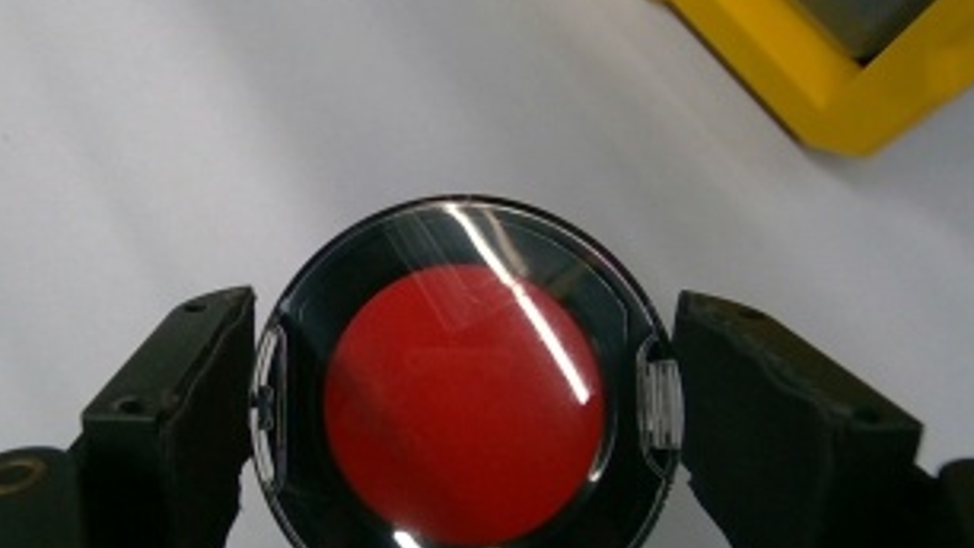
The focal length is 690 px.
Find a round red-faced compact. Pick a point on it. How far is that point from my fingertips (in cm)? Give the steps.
Where the fingertips would meet: pixel (448, 323), depth: about 11.2 cm
Round red-faced compact: pixel (466, 418), depth: about 8.4 cm
Ahead = object depth - fingertip depth = 8.4 - 11.2 = -2.8 cm
Right of the fingertips: about 0.0 cm
Down from the fingertips: about 1.0 cm
Distance = sqrt(ahead^2 + right^2 + down^2) = sqrt((-2.8)^2 + 0.0^2 + 1.0^2) = 3.0 cm
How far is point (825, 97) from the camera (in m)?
0.177
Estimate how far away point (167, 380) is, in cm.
7.0
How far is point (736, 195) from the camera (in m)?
0.196
